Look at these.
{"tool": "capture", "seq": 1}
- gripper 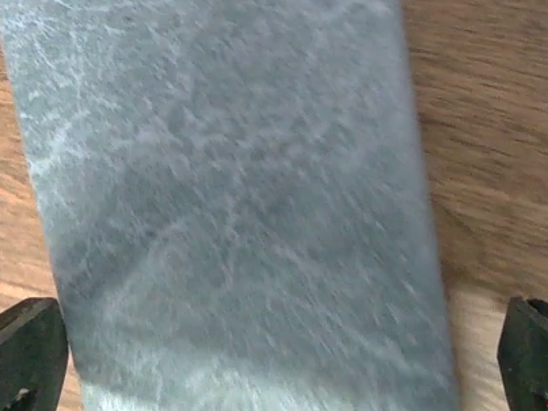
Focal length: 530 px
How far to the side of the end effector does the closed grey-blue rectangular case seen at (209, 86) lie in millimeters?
left: 11 millimeters
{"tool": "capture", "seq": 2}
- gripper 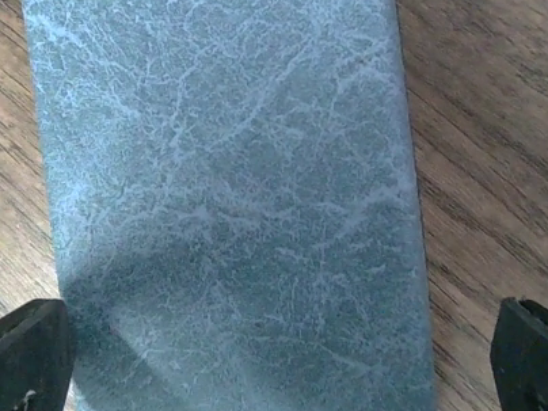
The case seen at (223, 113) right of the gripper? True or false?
false
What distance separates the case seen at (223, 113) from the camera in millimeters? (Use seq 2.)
about 89 millimeters
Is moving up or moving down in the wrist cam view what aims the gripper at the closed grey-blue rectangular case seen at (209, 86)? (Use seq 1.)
up
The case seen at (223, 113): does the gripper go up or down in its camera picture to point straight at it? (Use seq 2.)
up
